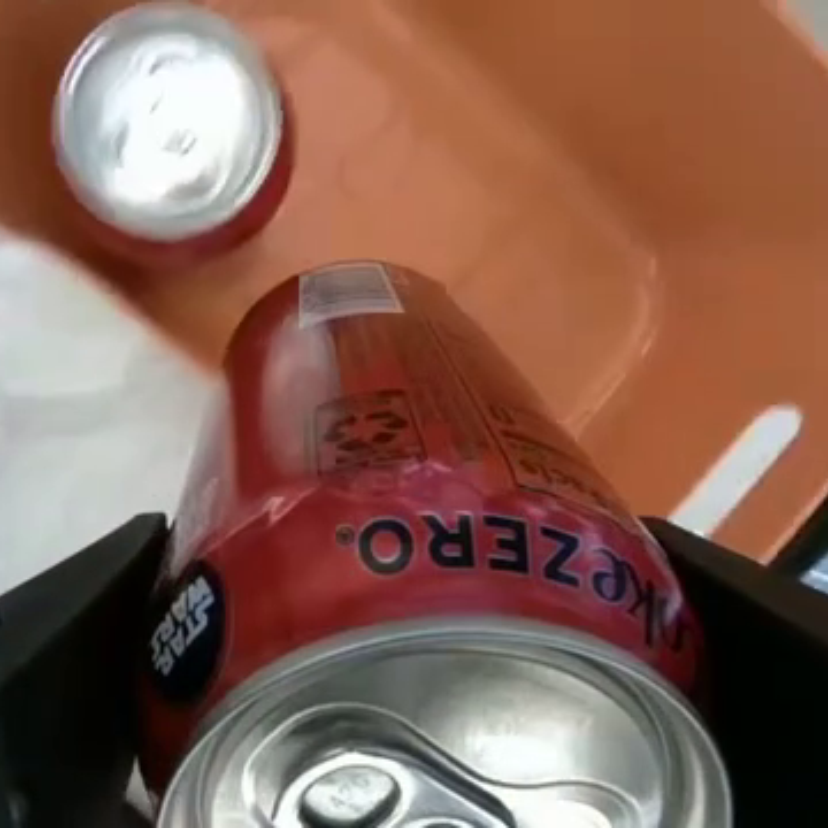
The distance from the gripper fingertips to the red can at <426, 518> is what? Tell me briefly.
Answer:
41 millimetres.
